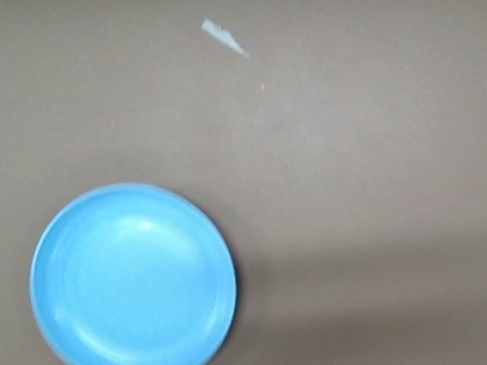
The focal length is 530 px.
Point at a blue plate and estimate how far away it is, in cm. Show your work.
Position in the image: (133, 274)
Edge pixels: (30, 287), (235, 287)
Apparent size = 235 - 30 = 205 px
Physical size ≈ 19.7 cm
Depth = focal length · physical size / apparent size = 530 · 19.7 / 205 = 50.9 cm
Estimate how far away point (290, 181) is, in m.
0.518
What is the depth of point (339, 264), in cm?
52.6
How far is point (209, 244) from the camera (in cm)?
51.2
